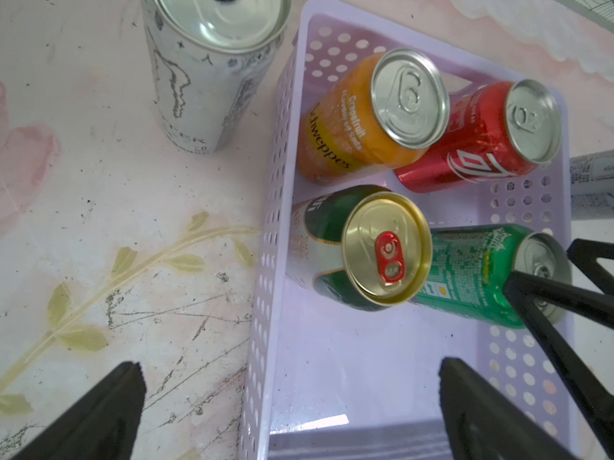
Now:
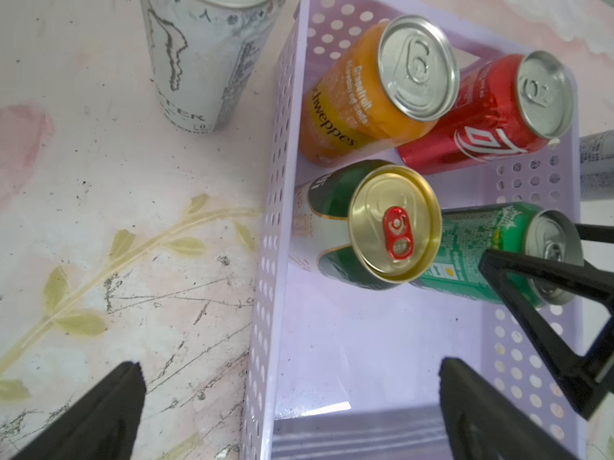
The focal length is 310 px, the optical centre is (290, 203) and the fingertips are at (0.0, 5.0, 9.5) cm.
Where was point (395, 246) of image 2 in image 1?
[387, 269]
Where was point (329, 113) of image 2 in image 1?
[326, 138]
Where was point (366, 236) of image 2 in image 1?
[359, 259]
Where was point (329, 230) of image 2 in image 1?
[324, 253]
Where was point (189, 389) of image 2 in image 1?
[187, 404]
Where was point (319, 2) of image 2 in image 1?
[317, 31]
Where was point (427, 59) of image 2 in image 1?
[418, 89]
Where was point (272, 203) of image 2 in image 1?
[270, 222]
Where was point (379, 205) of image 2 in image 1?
[372, 229]
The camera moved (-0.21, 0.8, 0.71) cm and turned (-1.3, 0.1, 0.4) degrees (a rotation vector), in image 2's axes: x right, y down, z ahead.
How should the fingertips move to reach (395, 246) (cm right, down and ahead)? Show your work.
Same point in image 1: (387, 269)
Lens distortion: small, but non-square pixels can throw off triangulation
Depth ≈ 15.2 cm
Right of the camera = (x − centre x) × depth ÷ focal length = (395 − 290) × 15.2 ÷ 310 = 5.1 cm
Down from the camera = (y − centre y) × depth ÷ focal length = (246 − 203) × 15.2 ÷ 310 = 2.1 cm
Offset = (right, down, depth) − fingertips = (5.1, 2.1, 15.2) − (0.0, 5.0, 9.5) = (5.1, -2.9, 5.7) cm
Would the fingertips close on that exact spot? no
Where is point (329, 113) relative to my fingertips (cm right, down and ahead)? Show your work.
Same point in image 1: (326, 138)
Lens distortion: small, but non-square pixels can throw off triangulation
Depth ≈ 19.7 cm
Right of the camera ≈ 2.5 cm
Down from the camera ≈ -5.3 cm
Offset = (right, down, depth) − fingertips = (2.5, -5.3, 19.7) − (0.0, 5.0, 9.5) = (2.5, -10.3, 10.2) cm
Would the fingertips close on that exact spot? no
